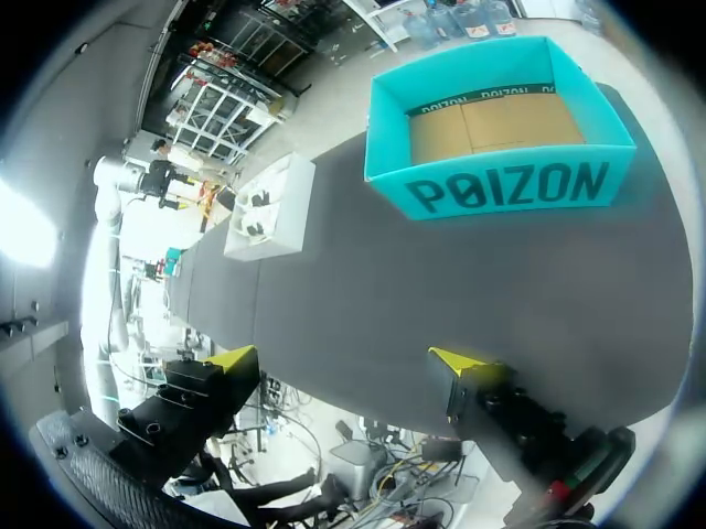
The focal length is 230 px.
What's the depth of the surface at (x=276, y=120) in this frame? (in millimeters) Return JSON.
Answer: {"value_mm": 2863}
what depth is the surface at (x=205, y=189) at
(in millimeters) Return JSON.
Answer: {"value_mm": 4102}
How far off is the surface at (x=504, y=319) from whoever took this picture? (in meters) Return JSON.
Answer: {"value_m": 0.290}
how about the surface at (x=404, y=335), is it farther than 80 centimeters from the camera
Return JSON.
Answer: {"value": false}
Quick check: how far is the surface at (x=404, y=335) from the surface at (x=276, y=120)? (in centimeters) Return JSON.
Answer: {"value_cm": 354.5}
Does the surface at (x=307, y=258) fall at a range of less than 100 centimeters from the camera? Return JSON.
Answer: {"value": true}
